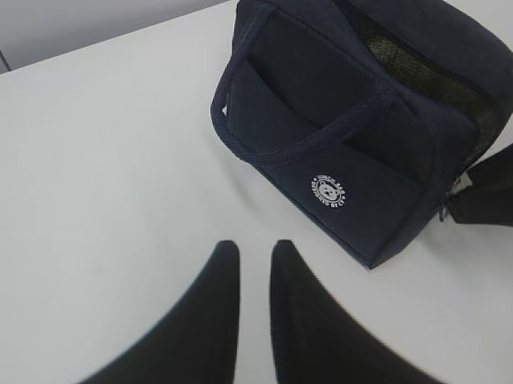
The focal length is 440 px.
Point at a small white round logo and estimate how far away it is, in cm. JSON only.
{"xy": [328, 191], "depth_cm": 38.0}
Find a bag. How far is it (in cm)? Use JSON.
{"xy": [364, 91], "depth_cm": 29.4}
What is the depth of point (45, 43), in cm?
57.4
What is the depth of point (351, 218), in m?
0.381
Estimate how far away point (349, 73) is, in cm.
29.8
